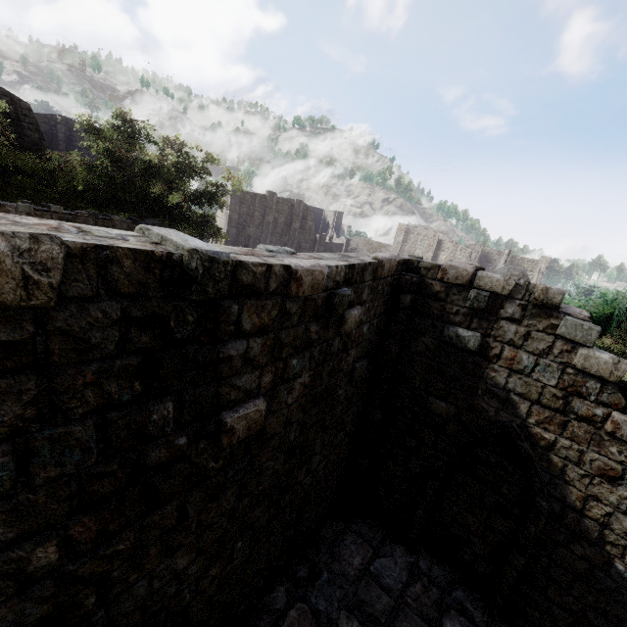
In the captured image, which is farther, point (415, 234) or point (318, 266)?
point (415, 234)

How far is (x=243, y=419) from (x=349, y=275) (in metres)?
2.36

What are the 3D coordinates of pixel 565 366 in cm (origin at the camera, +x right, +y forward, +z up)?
(453, 563, -96)

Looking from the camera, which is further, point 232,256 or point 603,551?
point 603,551

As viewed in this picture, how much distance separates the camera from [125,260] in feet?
6.19

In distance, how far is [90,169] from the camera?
768 inches

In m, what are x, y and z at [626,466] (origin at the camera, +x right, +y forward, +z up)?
(5.34, 5.35, -2.62)

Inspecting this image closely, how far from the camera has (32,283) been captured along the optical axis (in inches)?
59.4

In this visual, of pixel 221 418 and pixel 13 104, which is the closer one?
pixel 221 418

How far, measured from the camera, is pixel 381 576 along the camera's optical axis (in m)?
7.08

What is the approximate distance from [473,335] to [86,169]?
2364 cm

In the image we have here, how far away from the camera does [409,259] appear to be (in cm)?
689

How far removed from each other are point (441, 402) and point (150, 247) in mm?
6609

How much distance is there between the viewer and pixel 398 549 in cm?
771

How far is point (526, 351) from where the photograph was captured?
233 inches

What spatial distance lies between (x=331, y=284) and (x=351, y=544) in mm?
7012

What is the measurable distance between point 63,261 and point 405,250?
49960 mm

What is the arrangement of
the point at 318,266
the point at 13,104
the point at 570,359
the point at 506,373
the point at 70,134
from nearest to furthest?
the point at 318,266
the point at 570,359
the point at 506,373
the point at 13,104
the point at 70,134

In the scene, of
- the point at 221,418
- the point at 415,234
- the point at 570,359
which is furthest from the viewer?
the point at 415,234

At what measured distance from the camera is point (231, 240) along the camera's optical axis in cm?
4362

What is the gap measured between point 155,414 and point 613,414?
702cm

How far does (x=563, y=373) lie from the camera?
18.6ft

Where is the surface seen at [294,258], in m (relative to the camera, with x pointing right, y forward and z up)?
(-0.22, 3.65, 0.64)
